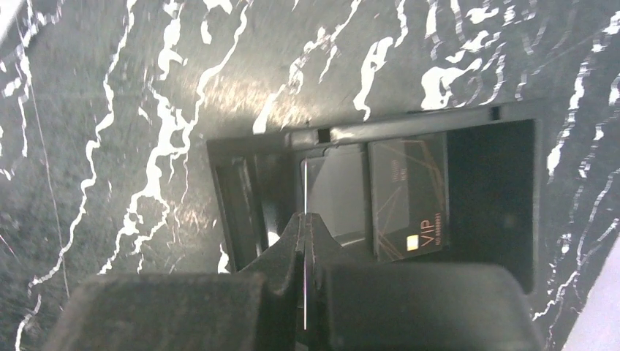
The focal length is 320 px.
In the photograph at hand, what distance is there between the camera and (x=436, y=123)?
0.496 ft

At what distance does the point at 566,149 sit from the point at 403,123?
0.695ft

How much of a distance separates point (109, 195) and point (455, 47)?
259 millimetres

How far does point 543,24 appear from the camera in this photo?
0.243m

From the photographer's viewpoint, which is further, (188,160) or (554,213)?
(554,213)

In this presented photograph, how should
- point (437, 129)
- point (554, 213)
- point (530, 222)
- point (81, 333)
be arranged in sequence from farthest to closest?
point (554, 213) → point (530, 222) → point (437, 129) → point (81, 333)

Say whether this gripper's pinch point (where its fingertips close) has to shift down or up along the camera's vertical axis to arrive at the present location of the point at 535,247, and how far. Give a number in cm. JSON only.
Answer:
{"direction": "down", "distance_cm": 2.2}

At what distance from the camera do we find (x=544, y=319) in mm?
295

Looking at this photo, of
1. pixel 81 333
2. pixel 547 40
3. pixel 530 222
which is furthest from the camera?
pixel 547 40

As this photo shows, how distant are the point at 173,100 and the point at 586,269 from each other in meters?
0.384

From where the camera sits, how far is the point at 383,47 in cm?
22.0

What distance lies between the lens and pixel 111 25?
184 mm

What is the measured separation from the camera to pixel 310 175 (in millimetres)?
213

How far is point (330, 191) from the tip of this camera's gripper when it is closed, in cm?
7.1

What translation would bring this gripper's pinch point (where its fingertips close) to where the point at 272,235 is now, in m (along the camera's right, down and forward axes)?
(-0.024, 0.020, 0.068)

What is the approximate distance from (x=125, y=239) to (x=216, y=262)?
2.36 inches

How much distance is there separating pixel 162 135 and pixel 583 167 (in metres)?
0.342

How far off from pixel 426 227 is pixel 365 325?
221mm

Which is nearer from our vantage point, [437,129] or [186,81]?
[437,129]

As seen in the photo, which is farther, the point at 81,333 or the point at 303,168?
the point at 303,168

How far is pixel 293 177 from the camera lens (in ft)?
0.702

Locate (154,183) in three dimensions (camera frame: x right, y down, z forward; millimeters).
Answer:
(-100, 3, 203)

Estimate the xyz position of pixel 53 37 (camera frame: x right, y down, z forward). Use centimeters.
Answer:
(-14.7, -8.0, 17.8)

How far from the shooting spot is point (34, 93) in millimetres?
181

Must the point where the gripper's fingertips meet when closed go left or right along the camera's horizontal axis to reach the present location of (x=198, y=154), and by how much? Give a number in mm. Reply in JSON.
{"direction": "left", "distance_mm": 71}

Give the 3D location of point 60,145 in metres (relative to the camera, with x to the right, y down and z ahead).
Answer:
(-0.150, -0.020, 0.188)

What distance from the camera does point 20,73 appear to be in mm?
178
